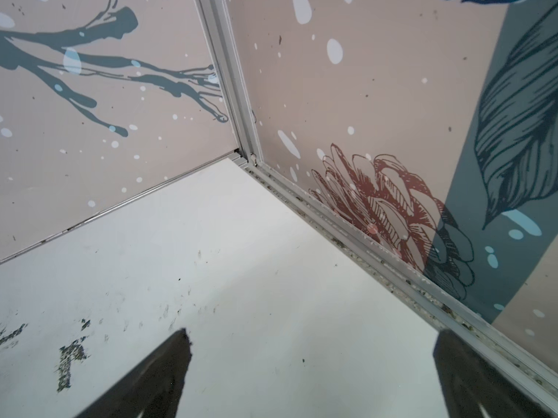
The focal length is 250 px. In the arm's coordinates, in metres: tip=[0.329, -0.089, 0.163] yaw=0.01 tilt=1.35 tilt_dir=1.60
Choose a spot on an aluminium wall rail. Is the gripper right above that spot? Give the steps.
Aluminium wall rail: at (382, 258)
Where the gripper would land: below the image
Offset right in the image ≈ 0.085 m
Offset up in the image ≈ 0.188 m
Image right, in the arm's axes = (cos(yaw), sin(yaw)) = (cos(0.01), sin(0.01)) = (1.000, 0.010)
Image up, in the arm's axes = (-sin(yaw), cos(yaw)) = (-0.010, 1.000)
Move = offset right × image right + offset up × image up = 0.085 × (1.000, 0.010) + 0.188 × (-0.010, 1.000) = (0.083, 0.189) m
New position = tip + move = (0.329, -0.089) + (0.083, 0.189) = (0.412, 0.100) m
Distance to move = √(0.083² + 0.189²) = 0.206 m
Lined up (within 0.02 m)? 0.206 ≥ 0.02, so no
